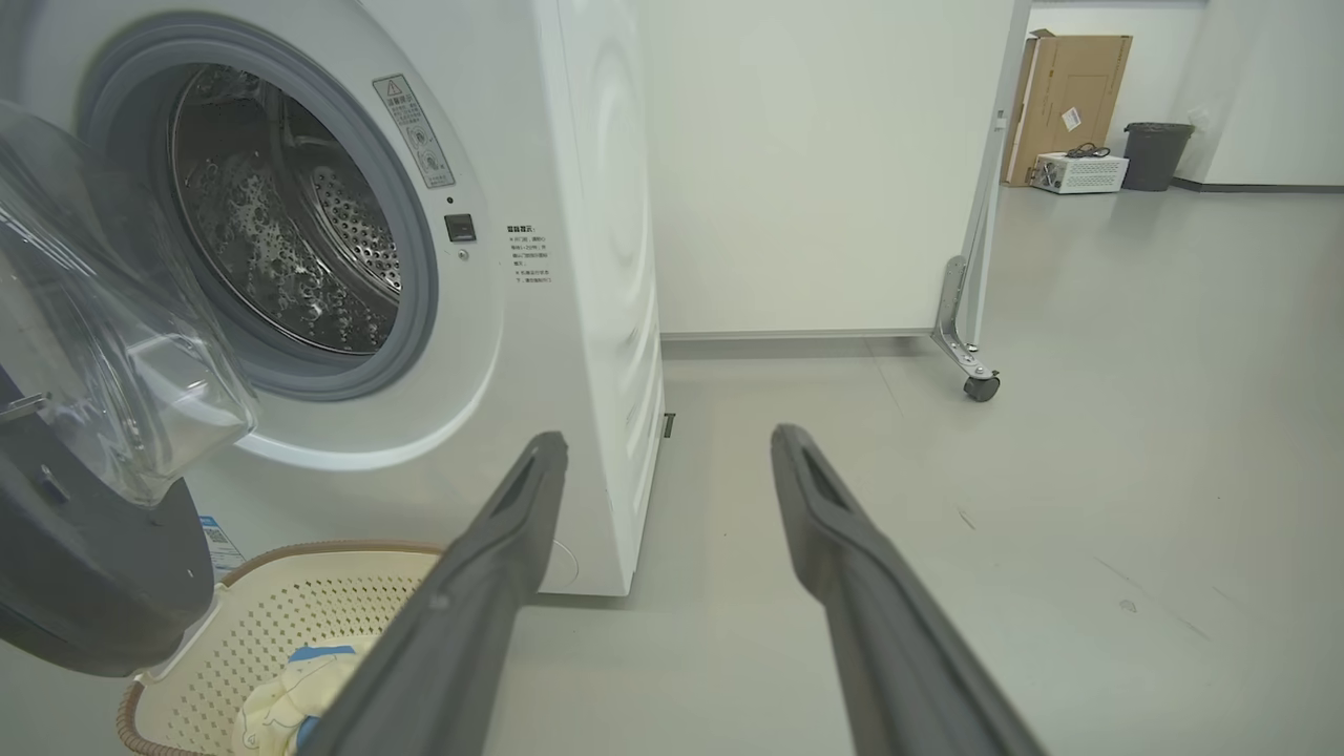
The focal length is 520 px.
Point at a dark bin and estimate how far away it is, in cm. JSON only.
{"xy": [1155, 148], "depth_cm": 238.9}
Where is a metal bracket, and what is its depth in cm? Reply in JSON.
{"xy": [953, 279], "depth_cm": 105.7}
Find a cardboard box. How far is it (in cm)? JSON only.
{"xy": [1071, 75], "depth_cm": 236.3}
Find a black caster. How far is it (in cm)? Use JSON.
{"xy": [982, 386], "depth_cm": 97.1}
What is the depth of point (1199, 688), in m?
0.502
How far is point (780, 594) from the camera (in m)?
0.643
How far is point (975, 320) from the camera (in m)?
1.113
